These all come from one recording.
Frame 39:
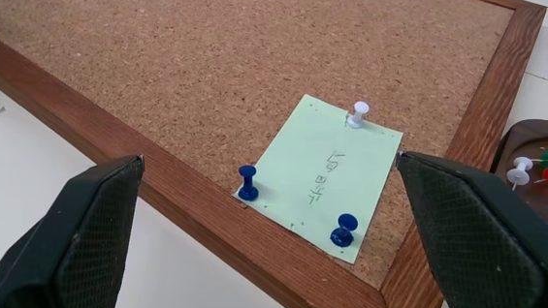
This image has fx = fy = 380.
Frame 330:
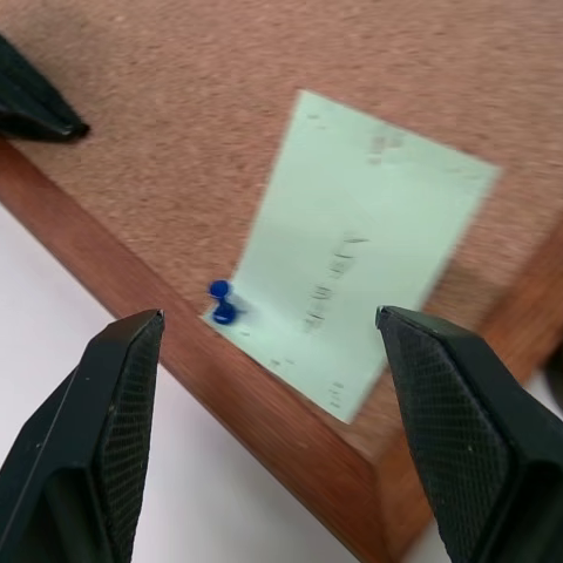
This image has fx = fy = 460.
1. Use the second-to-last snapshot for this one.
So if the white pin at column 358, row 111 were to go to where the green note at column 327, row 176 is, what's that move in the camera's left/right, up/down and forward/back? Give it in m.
left 0.018m, then down 0.028m, then back 0.014m
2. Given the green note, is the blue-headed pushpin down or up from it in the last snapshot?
down
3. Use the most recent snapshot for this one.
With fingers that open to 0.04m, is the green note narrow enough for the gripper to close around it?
no
